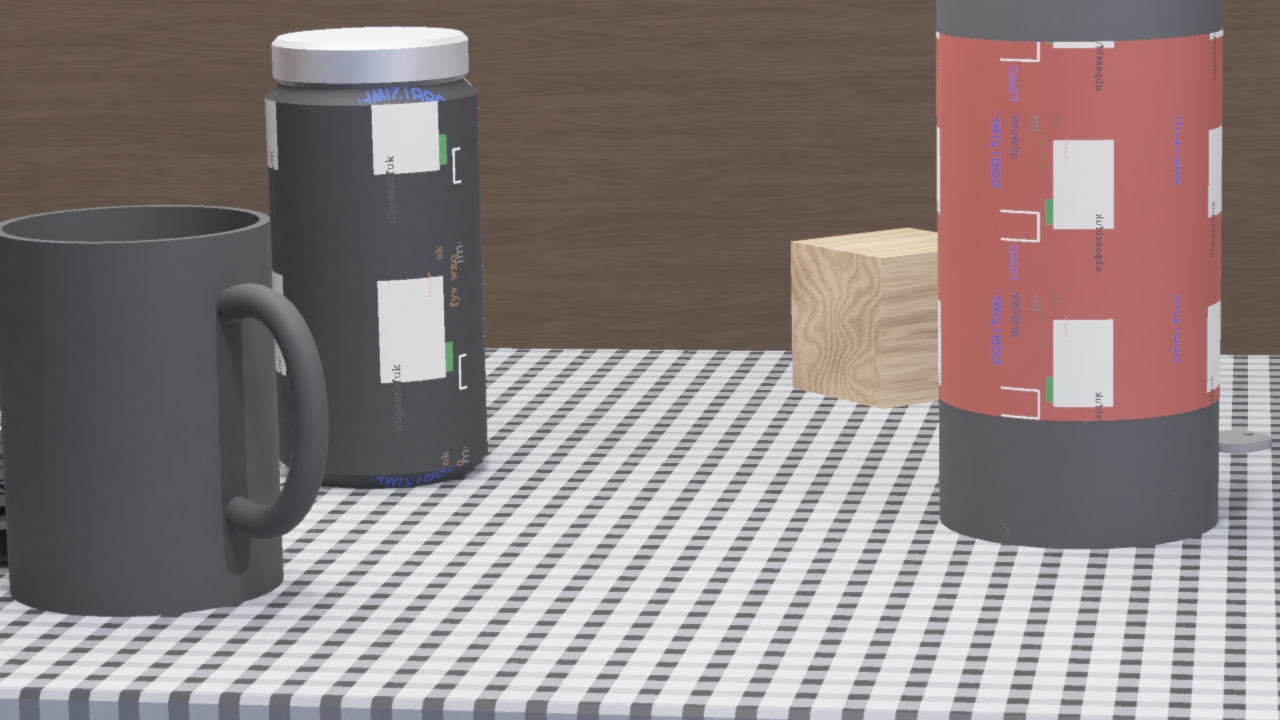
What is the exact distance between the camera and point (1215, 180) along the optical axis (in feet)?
3.575

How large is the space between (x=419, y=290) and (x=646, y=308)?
3.044 m

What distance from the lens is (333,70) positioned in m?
1.167

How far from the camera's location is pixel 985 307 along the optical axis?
42.74 inches

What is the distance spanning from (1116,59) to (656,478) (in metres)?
0.236

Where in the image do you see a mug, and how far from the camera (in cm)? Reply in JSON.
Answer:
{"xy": [150, 410], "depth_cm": 101.6}

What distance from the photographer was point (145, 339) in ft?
3.322

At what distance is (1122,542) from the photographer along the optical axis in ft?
3.560

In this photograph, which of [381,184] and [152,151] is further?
[152,151]

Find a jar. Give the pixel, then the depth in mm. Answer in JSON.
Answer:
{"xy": [382, 247], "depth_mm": 1173}

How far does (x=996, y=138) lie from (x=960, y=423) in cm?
9.2

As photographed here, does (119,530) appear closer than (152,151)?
Yes

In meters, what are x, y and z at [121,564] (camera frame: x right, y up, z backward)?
(-0.149, -0.059, -1.023)

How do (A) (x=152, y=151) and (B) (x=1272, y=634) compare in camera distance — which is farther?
(A) (x=152, y=151)

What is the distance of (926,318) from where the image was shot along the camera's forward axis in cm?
131.9

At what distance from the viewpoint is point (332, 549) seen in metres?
1.106

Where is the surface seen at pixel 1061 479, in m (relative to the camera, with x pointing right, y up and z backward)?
(0.128, -0.036, -1.082)

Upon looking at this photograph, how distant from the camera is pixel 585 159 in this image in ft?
13.751

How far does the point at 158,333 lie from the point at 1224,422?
436 millimetres
